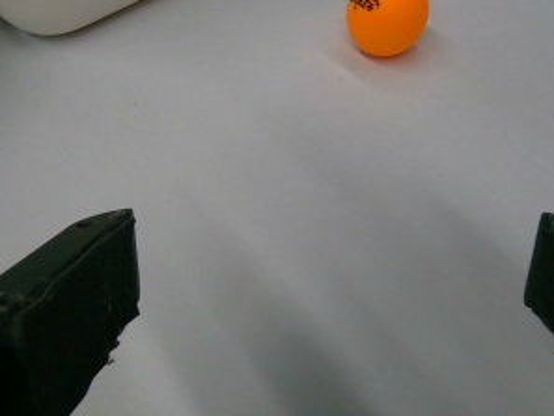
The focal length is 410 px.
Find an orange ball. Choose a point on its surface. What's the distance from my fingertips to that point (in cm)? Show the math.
Where the fingertips would meet: at (322, 215), depth ≈ 11.2 cm
Orange ball: at (388, 0), depth ≈ 18.4 cm
Forward = object depth − fingertip depth = 18.4 − 11.2 = 7.2 cm
Right of the fingertips ≈ 3.6 cm
Down from the fingertips ≈ -9.4 cm
Total distance = √(forward² + right² + down²) = √(7.2² + 3.6² + (-9.4)²) = 12.4 cm
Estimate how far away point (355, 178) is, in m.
0.174
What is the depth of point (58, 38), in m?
0.241
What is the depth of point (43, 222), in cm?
17.3
